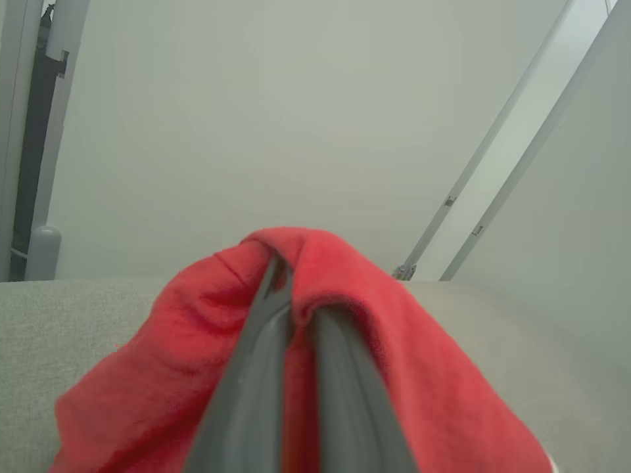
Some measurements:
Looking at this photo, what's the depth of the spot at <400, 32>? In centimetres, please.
65.0 centimeters
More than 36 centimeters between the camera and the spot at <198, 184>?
Yes
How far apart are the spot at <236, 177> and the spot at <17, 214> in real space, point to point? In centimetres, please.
34.3 centimeters
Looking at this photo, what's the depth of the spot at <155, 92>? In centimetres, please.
46.0 centimeters
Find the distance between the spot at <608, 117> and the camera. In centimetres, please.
77.7 centimeters
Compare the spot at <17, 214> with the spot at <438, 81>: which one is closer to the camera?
The spot at <17, 214>
